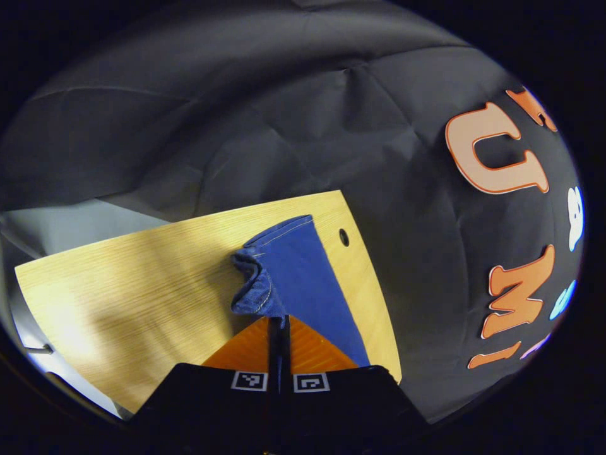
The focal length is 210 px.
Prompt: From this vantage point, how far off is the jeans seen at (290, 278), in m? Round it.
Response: 0.32 metres

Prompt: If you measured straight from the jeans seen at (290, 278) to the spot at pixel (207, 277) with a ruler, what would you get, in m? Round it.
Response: 0.14 metres

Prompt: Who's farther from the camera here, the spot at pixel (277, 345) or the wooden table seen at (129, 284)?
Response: The wooden table seen at (129, 284)

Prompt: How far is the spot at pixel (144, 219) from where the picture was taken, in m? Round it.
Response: 0.76 metres

